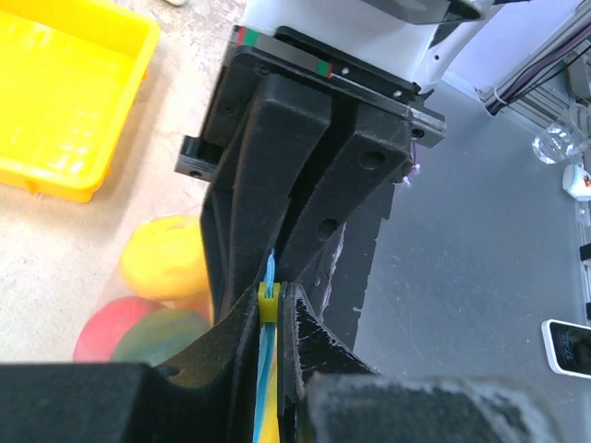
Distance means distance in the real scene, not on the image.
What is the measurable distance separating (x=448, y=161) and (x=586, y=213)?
0.33 metres

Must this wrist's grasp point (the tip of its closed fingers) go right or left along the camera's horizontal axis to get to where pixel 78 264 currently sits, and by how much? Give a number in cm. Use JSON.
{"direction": "left", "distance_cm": 20.9}

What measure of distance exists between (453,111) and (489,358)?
443 millimetres

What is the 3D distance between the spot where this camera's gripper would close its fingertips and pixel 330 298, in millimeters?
338

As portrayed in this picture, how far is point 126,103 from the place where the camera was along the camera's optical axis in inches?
16.34

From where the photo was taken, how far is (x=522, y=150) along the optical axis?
2.520 feet

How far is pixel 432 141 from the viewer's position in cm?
14.5

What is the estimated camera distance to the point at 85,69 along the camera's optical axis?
48.4 cm

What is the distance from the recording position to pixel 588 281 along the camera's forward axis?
67.6cm

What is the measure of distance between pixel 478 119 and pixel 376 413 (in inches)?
32.64

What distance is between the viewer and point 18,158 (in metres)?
0.41

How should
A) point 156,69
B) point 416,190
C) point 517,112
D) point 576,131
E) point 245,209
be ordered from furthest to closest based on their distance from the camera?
point 517,112
point 576,131
point 416,190
point 156,69
point 245,209

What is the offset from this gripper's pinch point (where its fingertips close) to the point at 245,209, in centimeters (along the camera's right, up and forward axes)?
(-1.0, 3.0, -1.0)

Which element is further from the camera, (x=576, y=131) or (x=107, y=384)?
(x=576, y=131)

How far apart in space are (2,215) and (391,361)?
445 mm

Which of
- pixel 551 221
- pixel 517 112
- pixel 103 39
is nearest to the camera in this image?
pixel 103 39

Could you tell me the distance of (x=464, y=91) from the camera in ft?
2.55

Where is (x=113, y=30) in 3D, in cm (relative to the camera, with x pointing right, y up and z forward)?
(-22.2, 23.2, 48.3)

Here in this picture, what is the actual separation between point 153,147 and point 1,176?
0.520 ft

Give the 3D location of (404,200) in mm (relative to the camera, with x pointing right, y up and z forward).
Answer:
(162, 31, 589)

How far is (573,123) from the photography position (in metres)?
0.78

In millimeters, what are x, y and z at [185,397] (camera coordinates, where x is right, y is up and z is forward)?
(-12, -19, 42)

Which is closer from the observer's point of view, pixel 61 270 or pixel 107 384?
pixel 107 384

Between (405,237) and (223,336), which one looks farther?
(405,237)

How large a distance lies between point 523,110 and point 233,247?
888mm

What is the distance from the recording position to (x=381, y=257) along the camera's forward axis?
531 millimetres

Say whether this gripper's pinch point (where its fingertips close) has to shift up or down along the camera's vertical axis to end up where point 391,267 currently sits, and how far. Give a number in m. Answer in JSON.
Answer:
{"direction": "down", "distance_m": 0.036}
